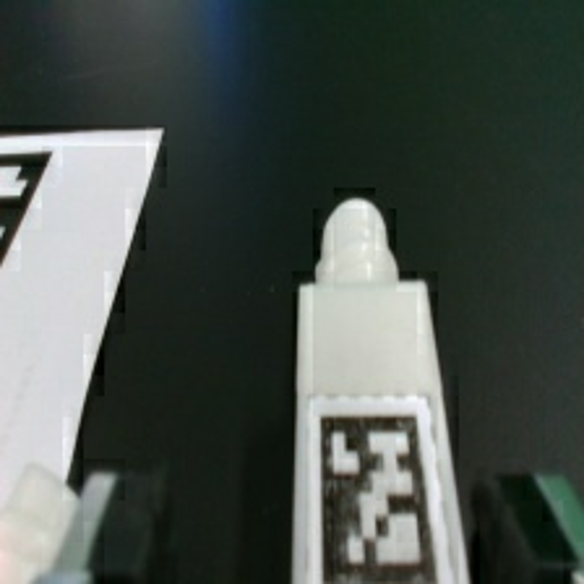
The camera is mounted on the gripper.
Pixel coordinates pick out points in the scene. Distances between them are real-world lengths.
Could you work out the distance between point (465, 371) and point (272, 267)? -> Just about 2.7 inches.
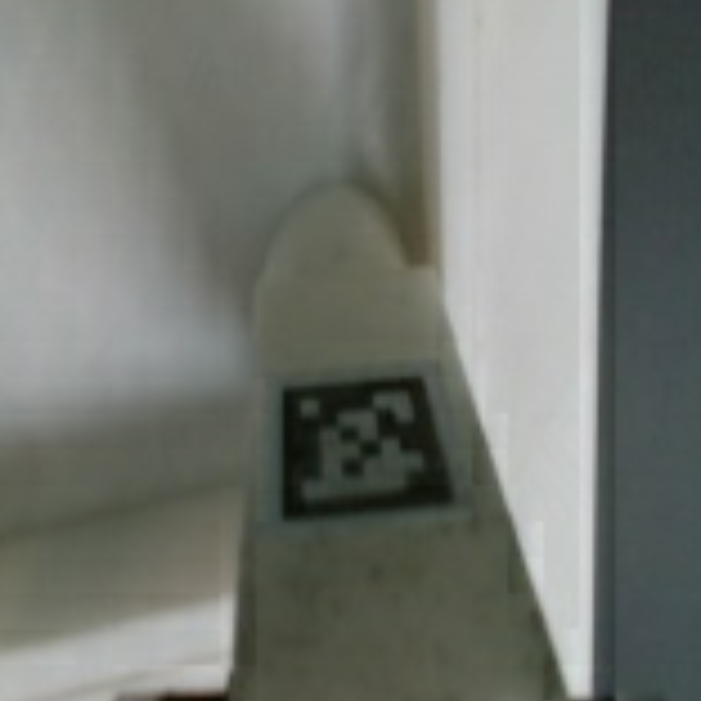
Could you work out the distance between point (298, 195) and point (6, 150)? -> Just about 2.3 inches.
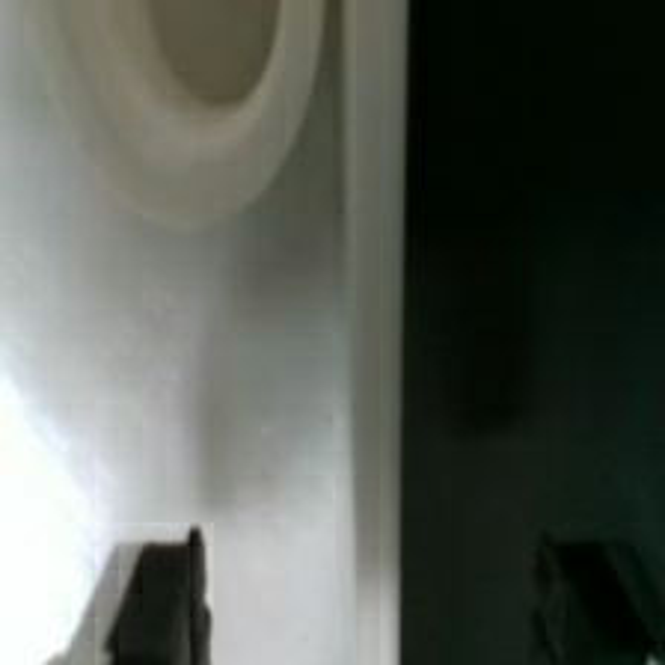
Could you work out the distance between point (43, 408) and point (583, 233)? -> Just about 4.3 inches.
